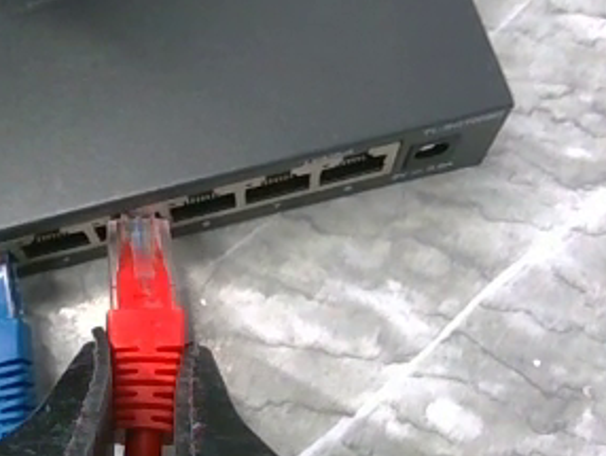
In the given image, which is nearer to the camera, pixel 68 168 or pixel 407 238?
pixel 68 168

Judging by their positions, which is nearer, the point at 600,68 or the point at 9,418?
the point at 9,418

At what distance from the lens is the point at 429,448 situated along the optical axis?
0.16 m

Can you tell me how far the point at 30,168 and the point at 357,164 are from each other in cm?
6.1

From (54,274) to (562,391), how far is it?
3.96 inches

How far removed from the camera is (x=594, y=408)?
0.529ft

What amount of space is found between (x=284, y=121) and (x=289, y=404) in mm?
53

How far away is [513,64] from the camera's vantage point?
0.19m

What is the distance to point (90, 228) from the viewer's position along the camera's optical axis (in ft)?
0.50

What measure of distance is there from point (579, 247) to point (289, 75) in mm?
67

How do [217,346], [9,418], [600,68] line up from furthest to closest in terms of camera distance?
1. [600,68]
2. [217,346]
3. [9,418]

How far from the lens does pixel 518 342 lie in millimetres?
165

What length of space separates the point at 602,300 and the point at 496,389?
0.03m

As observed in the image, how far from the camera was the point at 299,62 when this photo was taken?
0.16 m

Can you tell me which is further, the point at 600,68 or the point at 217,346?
the point at 600,68

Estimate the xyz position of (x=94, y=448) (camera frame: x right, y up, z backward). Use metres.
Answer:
(-0.025, -0.027, -0.099)

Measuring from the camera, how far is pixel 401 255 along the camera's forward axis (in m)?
0.17

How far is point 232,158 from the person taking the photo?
149 millimetres

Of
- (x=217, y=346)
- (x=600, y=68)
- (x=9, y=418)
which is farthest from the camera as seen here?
(x=600, y=68)

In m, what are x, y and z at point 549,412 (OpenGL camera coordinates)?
(0.045, -0.034, -0.161)

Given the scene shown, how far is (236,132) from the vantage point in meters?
0.15

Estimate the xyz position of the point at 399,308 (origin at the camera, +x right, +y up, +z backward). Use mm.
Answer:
(18, -16, -166)
